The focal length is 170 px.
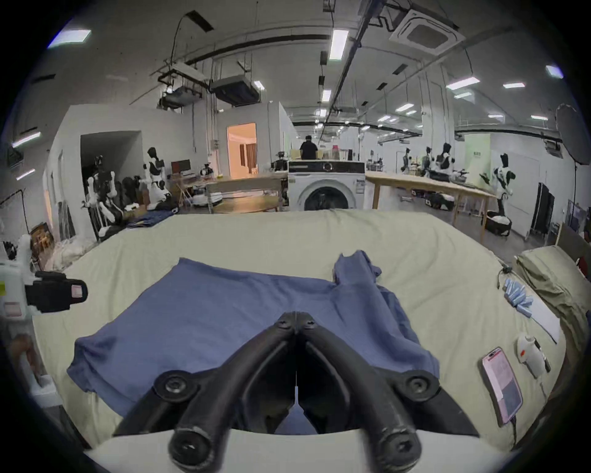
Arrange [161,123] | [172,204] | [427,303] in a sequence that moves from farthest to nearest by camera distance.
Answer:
1. [161,123]
2. [172,204]
3. [427,303]

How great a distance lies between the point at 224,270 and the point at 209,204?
5.060ft

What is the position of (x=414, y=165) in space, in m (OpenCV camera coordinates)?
(4.294, -2.571, 5.057)

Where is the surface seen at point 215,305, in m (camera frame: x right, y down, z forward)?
(-0.163, 0.140, 0.314)

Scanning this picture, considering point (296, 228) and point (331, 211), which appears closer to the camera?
point (296, 228)

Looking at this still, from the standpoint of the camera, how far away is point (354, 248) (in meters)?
0.527

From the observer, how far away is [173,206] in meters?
3.108

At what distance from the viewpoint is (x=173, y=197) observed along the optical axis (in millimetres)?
3191

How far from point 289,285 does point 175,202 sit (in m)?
3.921

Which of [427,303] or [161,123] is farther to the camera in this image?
[161,123]

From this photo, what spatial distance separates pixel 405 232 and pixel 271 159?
5981 mm

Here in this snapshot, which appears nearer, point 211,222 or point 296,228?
point 296,228

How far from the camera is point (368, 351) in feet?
0.696

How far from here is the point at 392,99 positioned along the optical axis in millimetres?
5509

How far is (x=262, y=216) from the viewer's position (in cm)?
87.4

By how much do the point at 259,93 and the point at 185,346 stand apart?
735.5cm

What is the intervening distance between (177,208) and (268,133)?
159.75 inches

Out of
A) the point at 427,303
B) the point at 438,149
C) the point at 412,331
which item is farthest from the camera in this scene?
the point at 438,149

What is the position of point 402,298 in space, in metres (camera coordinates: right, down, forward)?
(0.228, 0.132, 0.313)

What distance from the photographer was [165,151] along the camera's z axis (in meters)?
3.925

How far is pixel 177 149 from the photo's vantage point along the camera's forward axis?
4.368m

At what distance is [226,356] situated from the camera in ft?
0.700

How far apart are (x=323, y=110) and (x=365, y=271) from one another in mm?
8920
